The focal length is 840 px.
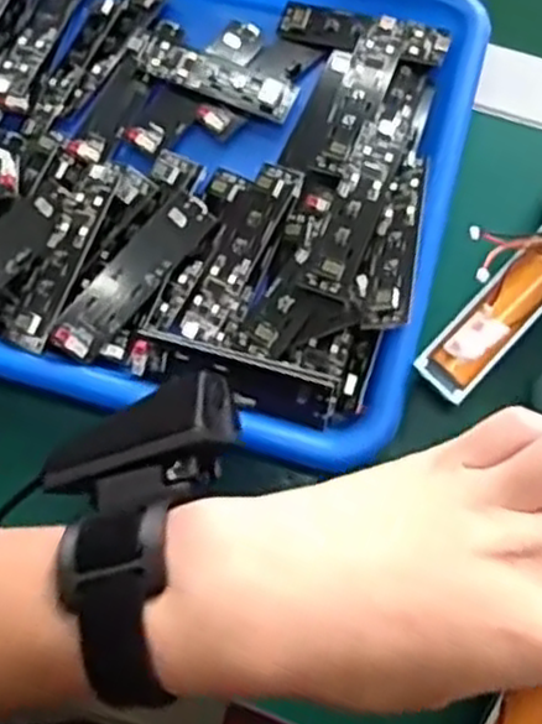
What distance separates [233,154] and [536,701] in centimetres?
27.3

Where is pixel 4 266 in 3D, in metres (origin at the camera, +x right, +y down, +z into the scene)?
(-0.124, -0.046, 0.401)

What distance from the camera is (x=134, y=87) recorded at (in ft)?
1.403

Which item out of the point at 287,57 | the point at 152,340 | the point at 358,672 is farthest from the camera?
the point at 287,57

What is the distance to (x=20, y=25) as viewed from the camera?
0.442m

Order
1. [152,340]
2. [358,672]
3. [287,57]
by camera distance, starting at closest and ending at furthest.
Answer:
[358,672] < [152,340] < [287,57]

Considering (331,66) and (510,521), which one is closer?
(510,521)

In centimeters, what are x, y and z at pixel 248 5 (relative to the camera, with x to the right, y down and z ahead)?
(-1.3, -19.4, 43.5)

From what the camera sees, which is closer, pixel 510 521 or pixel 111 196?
pixel 510 521

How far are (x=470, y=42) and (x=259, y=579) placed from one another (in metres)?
0.280

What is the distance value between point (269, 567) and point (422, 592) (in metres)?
0.047

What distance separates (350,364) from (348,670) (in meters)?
0.155

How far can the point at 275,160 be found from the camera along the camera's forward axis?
1.361 ft

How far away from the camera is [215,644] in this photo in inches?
10.42

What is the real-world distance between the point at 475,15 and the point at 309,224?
0.139m

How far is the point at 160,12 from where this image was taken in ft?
1.437

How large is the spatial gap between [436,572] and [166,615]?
8.1cm

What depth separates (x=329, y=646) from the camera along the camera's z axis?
26.4 centimetres

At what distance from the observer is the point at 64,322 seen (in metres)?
0.385

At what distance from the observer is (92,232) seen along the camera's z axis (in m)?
0.398

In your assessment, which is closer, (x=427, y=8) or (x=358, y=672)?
(x=358, y=672)

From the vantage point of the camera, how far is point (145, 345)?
38.5 cm

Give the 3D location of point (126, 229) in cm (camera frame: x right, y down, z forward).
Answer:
(-6.9, -6.4, 40.2)
